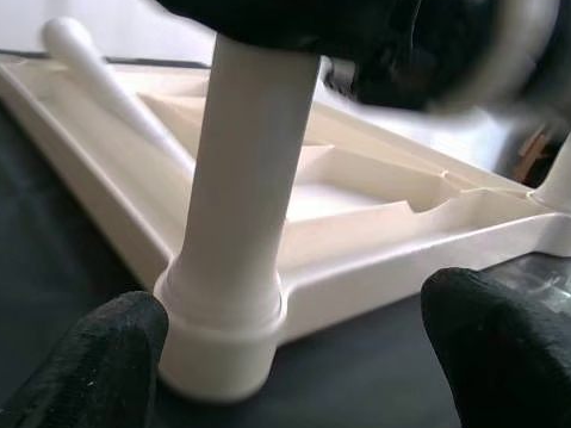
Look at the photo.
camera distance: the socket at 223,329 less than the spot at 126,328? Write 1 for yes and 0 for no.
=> 0
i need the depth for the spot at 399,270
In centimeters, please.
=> about 27.6 cm
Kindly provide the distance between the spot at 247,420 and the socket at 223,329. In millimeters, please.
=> about 40 mm
